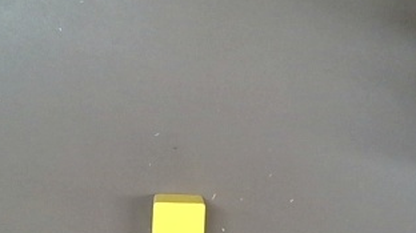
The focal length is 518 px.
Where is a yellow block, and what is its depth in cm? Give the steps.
Pixel: (180, 223)
Endpoints: (151, 223), (205, 223)
Span in pixels = 205 - 151 = 54 px
Actual span: about 5.2 cm
Depth = focal length * actual span / span in pixels = 518 * 5.2 / 54 = 49.9 cm
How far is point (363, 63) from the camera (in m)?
0.52
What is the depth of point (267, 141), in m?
0.53
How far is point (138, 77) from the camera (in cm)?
52.2
